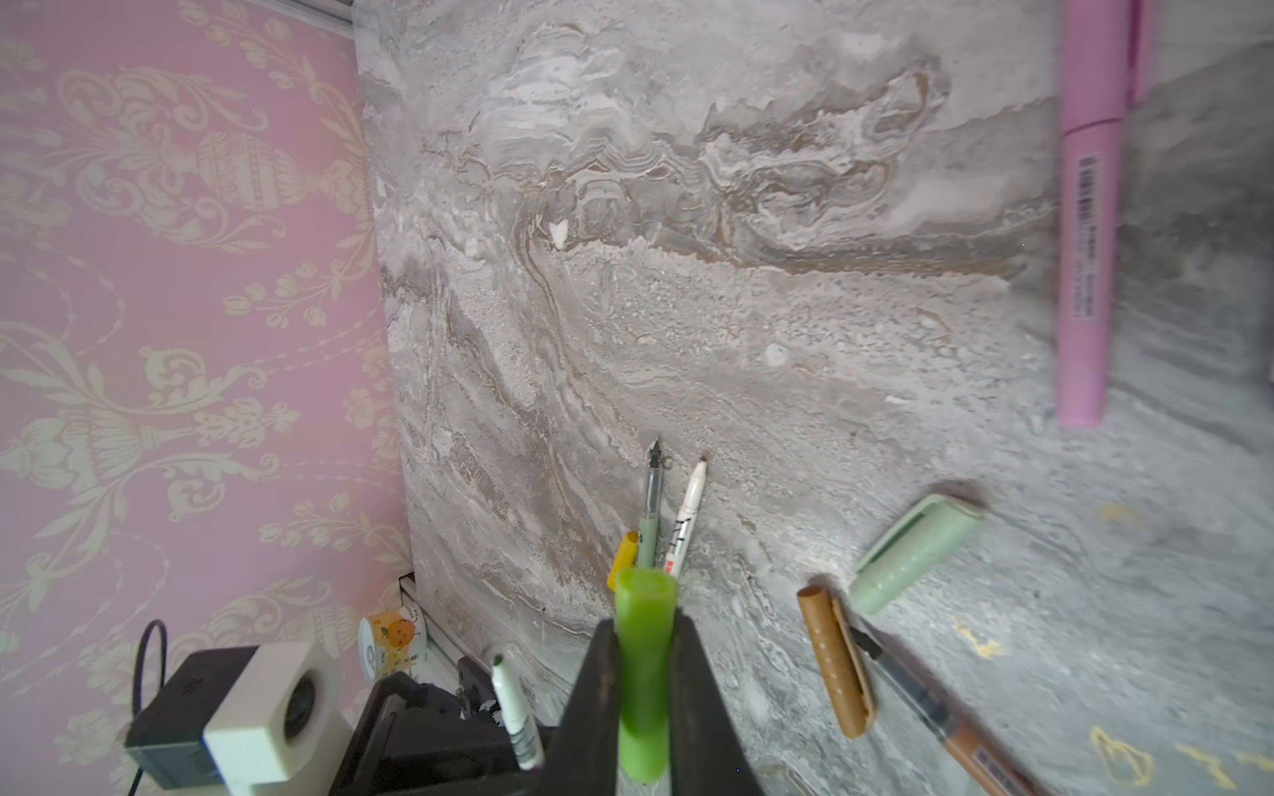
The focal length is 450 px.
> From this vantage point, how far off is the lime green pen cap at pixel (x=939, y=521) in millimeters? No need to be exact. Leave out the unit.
160
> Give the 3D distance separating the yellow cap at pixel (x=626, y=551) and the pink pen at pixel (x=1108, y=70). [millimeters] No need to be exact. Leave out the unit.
274
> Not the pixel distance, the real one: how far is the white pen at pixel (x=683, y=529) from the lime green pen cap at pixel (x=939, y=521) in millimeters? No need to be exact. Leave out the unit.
123
